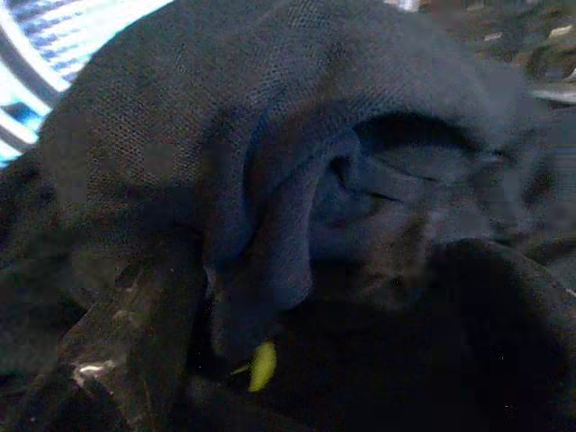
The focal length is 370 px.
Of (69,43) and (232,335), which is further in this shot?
(69,43)

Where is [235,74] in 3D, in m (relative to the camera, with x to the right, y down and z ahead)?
(-0.011, -0.028, 0.074)

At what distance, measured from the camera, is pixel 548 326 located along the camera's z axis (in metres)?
0.07

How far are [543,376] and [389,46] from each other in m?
0.07

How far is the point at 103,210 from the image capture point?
89mm

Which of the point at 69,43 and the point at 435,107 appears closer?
the point at 435,107

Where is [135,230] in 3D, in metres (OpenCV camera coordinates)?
(-0.039, 0.004, 0.092)

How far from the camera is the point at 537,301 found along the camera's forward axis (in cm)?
6.8

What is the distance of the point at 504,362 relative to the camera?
7.6cm

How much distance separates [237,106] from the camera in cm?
7.3

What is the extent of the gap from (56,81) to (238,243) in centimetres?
45.2

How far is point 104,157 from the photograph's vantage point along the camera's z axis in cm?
8.2

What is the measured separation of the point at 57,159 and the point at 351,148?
69 millimetres

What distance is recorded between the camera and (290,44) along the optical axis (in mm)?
72

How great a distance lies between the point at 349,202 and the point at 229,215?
0.03 metres

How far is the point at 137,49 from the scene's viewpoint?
8.2 cm

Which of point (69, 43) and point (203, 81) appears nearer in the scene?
point (203, 81)

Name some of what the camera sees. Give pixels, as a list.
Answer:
- small yellow tag (262, 364)
